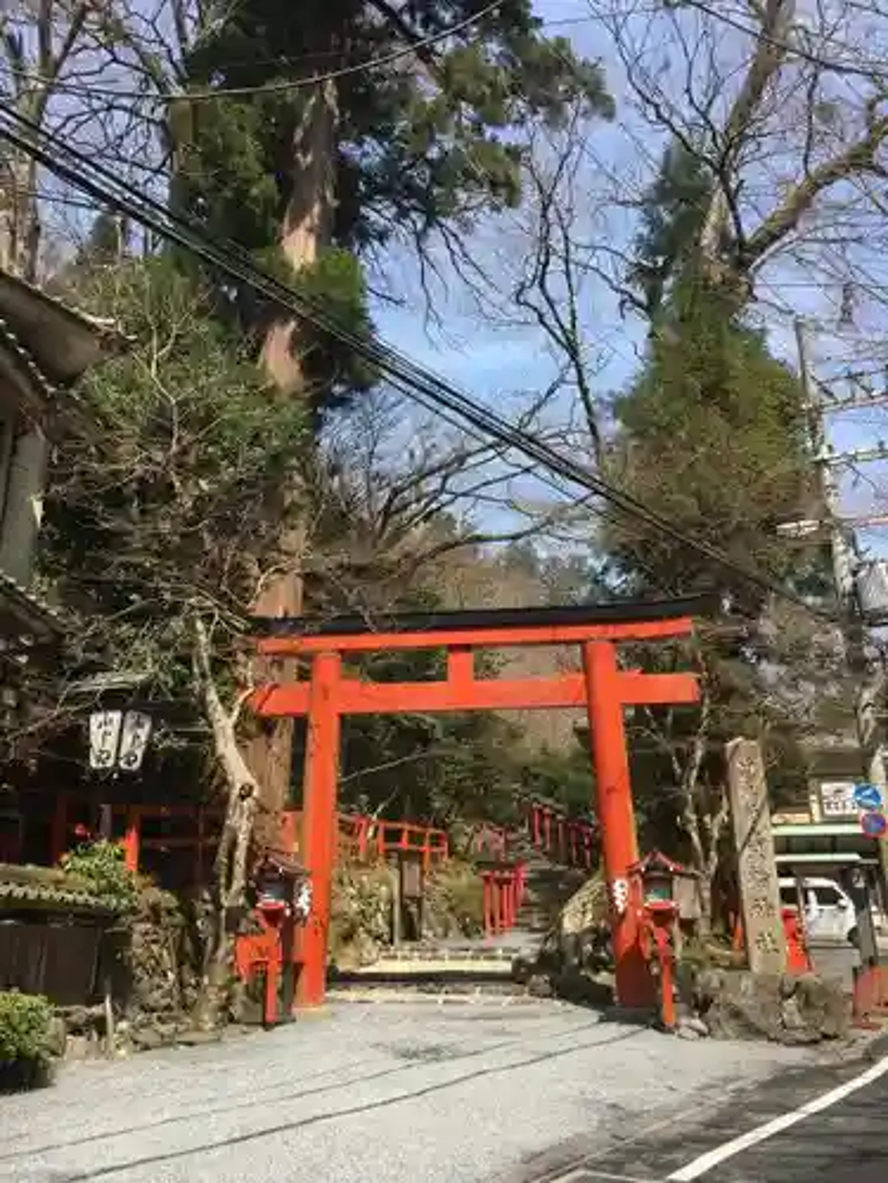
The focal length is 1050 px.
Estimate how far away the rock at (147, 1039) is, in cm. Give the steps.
Edge pixels: (129, 1037), (170, 1037)
Actual size ≈ 43.9 cm
Apparent size = 170 - 129 = 41 px
Distance = focal length * actual size / apparent size = 1050 * 43.9 / 41 = 1124.3 cm
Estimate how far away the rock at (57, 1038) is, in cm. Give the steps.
Edge pixels: (58, 1015), (58, 1057)
Actual size ≈ 38.0 cm
Apparent size = 1057 - 1015 = 42 px
Distance = focal length * actual size / apparent size = 1050 * 38.0 / 42 = 950.0 cm
